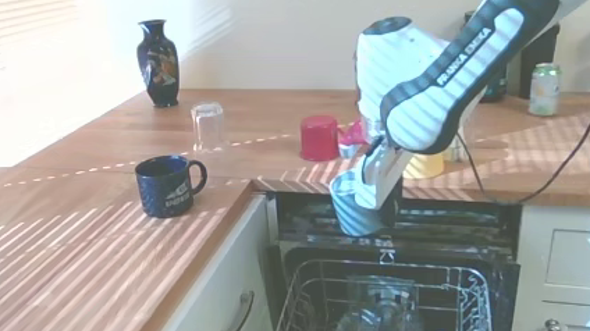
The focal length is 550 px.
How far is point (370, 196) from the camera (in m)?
0.810
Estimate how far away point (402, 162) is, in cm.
87.8
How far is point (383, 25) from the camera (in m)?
0.752
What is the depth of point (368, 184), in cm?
80.3
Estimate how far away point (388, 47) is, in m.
0.731
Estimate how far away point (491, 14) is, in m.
0.570
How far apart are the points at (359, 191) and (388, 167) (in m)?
0.061
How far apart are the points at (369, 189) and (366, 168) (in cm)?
3.4
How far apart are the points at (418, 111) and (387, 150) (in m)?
0.170
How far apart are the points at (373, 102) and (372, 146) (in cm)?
6.5
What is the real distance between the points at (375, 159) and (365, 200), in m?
0.065
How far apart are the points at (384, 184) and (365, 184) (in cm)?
3.9
